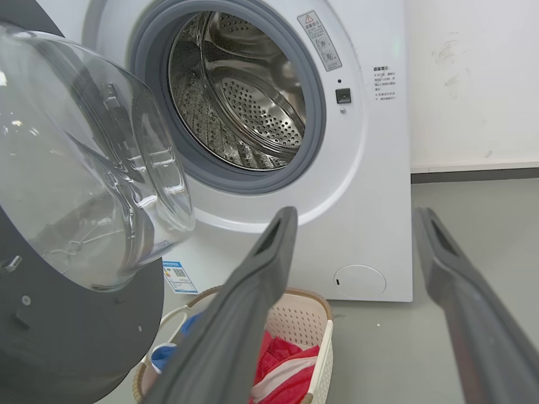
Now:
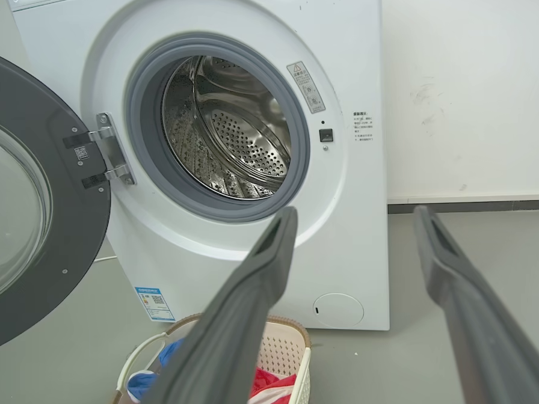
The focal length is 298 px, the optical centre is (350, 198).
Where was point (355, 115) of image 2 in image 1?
[375, 71]
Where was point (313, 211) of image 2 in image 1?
[329, 182]
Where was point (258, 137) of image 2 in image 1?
[271, 106]
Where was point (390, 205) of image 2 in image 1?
[413, 175]
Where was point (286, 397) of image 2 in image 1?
[309, 368]
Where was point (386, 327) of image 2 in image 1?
[409, 298]
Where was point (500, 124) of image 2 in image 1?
[531, 83]
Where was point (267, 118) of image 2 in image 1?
[280, 85]
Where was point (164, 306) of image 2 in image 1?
[186, 279]
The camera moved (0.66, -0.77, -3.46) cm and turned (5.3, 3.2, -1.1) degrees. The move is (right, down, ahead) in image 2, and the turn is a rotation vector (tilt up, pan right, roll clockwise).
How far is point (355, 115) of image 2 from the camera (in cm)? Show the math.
In image 1: (375, 71)
Lens distortion: small
With the camera's turn undone = (375, 71) rotated by (-5.3, -3.2, 1.1) degrees = (360, 103)
Parallax in y = 103 - 115 = -12 px
Pixels from centre = 103 - 198 = -95 px
Depth = (focal length * move down - pixels from centre * move ahead) / parallax = (298 * (-0.77) - (-95) * (-3.46)) / (-12) = (-229.46 - 328.7) / (-12) = -558.16 / (-12) = 46.5 cm
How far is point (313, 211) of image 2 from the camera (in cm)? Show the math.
In image 1: (329, 182)
Lens distortion: small
With the camera's turn undone = (329, 182) rotated by (-5.3, -3.2, 1.1) degrees = (312, 209)
Parallax in y = 209 - 211 = -2 px, too small to triangulate
Estimated depth: about 57.2 cm
